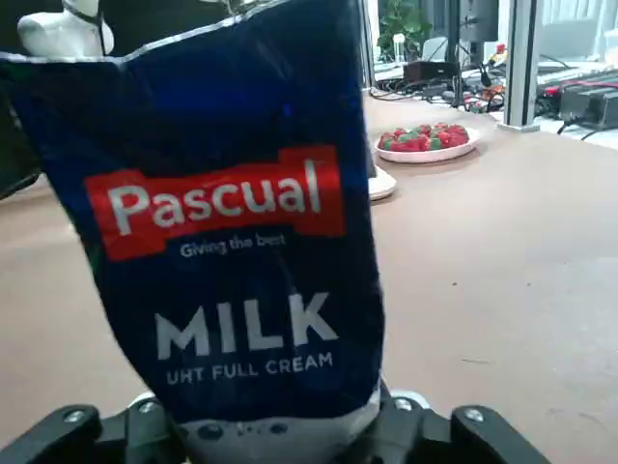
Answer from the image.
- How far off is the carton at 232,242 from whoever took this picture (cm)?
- 8.2 centimeters.
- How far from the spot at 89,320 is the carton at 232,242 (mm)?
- 348 millimeters.
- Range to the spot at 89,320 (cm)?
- 35.8 centimeters.
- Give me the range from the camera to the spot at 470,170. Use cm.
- 55.3 centimeters.
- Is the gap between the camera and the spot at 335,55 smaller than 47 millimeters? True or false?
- False.
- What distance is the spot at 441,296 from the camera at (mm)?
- 304 millimeters.
